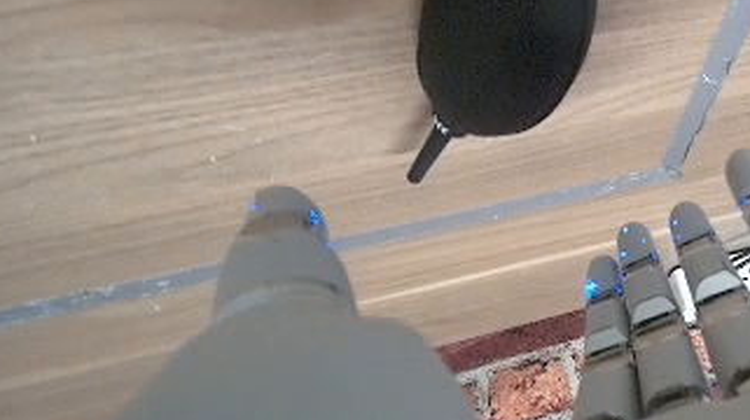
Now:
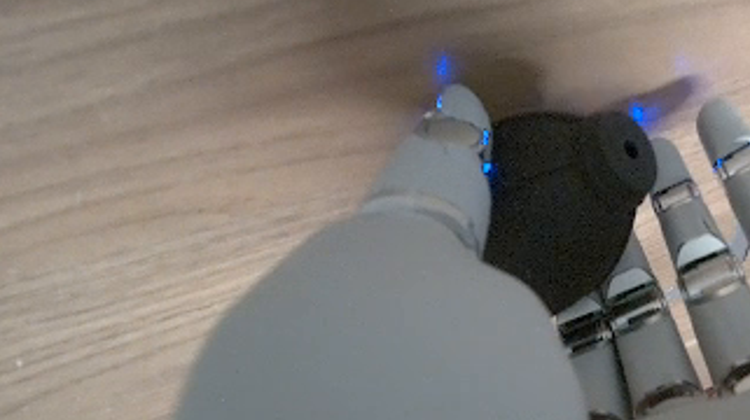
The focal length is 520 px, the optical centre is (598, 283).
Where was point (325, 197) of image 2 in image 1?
[309, 28]
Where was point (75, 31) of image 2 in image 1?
out of view
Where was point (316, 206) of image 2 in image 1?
[300, 35]
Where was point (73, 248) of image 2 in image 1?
[90, 36]
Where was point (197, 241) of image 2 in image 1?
[196, 50]
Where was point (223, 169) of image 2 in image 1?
out of view
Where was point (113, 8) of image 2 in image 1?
out of view
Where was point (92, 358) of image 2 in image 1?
[95, 145]
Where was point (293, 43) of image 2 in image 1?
out of view
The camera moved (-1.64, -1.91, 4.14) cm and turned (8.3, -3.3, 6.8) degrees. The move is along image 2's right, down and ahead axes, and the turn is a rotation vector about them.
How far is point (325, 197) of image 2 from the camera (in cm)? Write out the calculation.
Match in image 1: (309, 28)
Lens distortion: small, but non-square pixels can throw off triangulation
Depth ≈ 15.3 cm
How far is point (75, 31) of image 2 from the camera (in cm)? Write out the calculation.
Match in image 1: out of view, so can't triangulate
Depth ≈ 9.8 cm
